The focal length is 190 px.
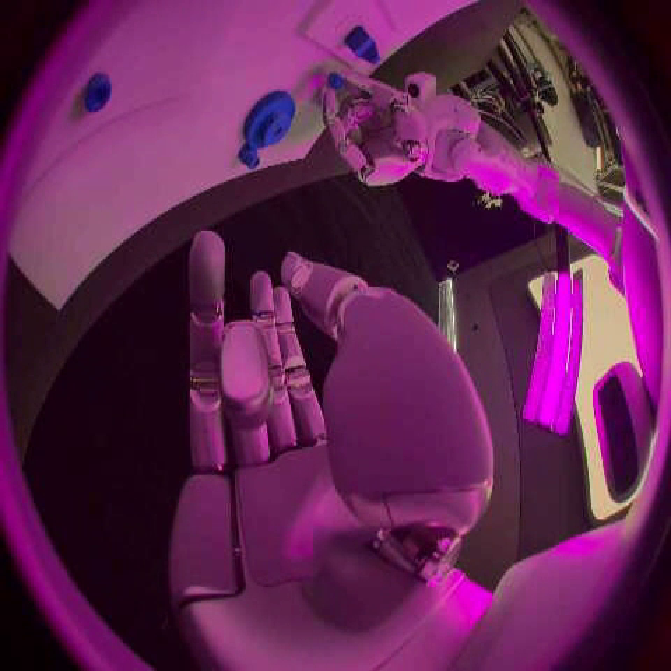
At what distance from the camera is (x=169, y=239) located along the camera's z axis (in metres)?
0.182

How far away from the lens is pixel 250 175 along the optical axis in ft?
0.773

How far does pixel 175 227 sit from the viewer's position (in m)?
0.177

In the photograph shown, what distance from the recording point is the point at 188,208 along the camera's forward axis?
17.5 centimetres

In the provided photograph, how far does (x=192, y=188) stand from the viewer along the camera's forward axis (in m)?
0.144

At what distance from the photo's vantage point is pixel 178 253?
209 mm

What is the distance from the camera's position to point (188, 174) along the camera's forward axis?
0.124 meters

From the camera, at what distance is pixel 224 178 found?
177 millimetres

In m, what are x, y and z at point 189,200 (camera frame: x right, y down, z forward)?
(-0.173, -0.129, 0.168)

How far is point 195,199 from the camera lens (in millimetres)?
175
